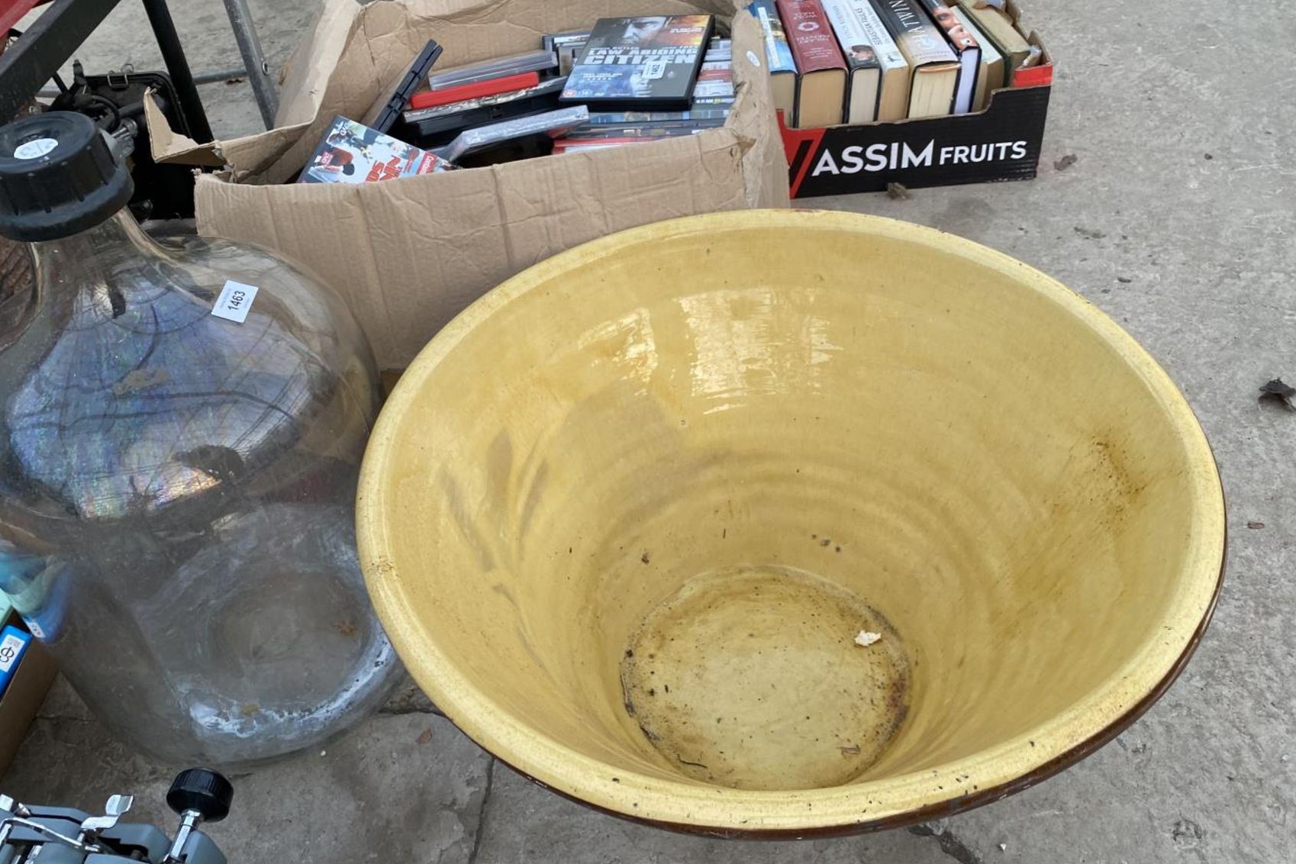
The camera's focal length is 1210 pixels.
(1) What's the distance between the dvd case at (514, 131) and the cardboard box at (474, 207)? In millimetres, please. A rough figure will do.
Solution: 139 millimeters.
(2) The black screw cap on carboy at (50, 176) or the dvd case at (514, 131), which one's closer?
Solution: The black screw cap on carboy.
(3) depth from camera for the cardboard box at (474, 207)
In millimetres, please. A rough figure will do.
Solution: 882 millimeters.
